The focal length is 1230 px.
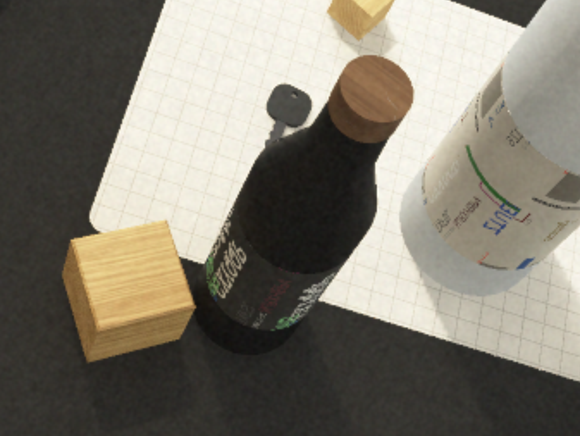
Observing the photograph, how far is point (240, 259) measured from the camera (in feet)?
1.896

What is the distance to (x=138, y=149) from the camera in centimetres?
69.8

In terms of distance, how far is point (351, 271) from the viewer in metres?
0.699

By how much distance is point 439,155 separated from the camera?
0.665 meters

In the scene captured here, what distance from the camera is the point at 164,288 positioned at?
61.5cm

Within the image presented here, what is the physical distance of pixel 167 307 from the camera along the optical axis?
0.611 metres

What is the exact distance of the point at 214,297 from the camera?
0.627m
